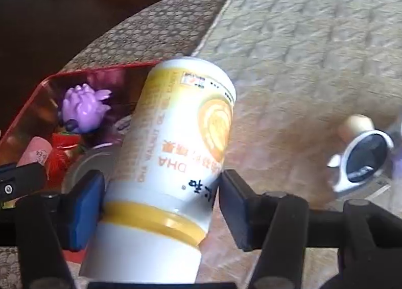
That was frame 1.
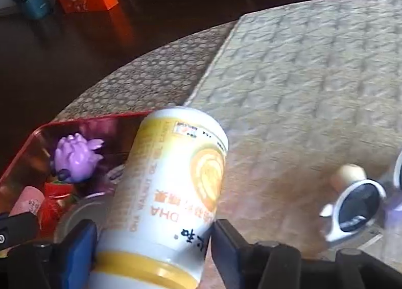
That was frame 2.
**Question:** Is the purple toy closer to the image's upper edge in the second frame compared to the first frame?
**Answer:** No.

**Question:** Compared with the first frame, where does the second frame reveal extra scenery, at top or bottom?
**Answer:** Top.

